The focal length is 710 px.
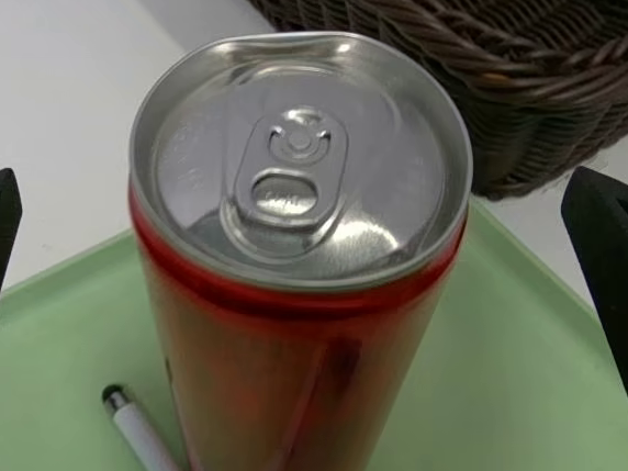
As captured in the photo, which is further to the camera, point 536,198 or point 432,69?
point 536,198

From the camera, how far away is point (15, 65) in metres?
0.335

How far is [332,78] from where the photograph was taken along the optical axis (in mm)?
124

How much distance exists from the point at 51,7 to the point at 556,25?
256 mm

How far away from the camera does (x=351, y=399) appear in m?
0.135

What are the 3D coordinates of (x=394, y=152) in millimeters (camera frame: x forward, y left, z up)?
(115, -12, 13)

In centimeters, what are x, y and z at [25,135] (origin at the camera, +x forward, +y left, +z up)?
(30.8, 13.0, 4.5)

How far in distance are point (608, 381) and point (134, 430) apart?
0.529 feet

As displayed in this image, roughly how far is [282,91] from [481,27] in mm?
110

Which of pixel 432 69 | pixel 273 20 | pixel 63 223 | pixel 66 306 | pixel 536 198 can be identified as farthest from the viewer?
pixel 273 20

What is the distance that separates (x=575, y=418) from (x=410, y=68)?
0.168 metres

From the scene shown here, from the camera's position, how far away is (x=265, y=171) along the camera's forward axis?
0.108 m

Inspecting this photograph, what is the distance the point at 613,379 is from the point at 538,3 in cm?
19.9

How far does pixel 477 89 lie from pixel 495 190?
0.093 meters

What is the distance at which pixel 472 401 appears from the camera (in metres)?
0.249

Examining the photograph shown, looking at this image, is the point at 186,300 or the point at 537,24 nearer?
the point at 186,300

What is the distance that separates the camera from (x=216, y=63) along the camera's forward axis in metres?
0.124

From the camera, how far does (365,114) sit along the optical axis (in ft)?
0.389

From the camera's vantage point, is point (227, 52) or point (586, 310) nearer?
point (227, 52)

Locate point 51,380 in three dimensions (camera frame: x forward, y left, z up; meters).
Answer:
(0.240, 0.092, -0.051)

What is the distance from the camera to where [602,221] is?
0.111 m

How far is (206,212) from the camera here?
0.106 metres

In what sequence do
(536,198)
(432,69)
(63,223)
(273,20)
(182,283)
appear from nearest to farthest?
(182,283)
(432,69)
(63,223)
(536,198)
(273,20)
